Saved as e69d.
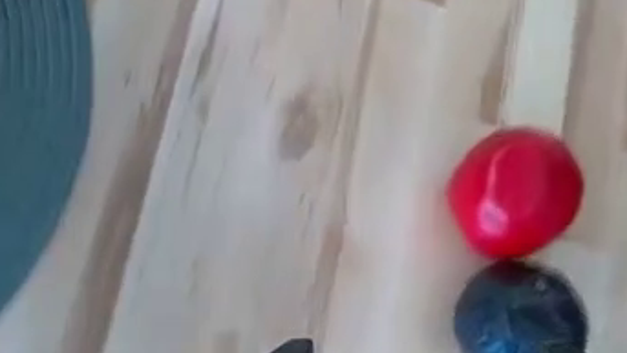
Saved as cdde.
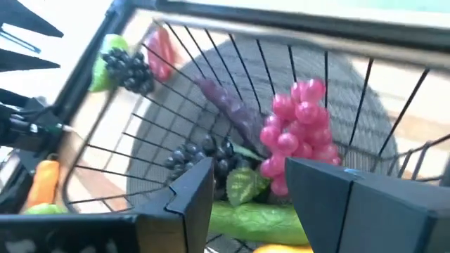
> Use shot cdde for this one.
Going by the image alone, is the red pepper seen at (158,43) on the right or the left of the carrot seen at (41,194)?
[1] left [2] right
[2]
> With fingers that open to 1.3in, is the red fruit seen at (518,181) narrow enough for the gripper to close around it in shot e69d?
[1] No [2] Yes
[1]
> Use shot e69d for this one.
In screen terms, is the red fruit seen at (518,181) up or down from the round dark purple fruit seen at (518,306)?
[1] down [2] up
[2]
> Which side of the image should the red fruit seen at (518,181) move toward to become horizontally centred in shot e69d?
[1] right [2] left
[2]
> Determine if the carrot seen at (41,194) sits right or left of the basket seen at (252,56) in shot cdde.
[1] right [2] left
[2]
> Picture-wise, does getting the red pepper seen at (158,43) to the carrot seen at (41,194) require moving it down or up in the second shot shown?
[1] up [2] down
[2]
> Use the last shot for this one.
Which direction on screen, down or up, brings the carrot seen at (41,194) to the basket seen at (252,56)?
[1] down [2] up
[2]
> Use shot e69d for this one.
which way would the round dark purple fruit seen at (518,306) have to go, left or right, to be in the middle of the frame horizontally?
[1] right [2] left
[2]
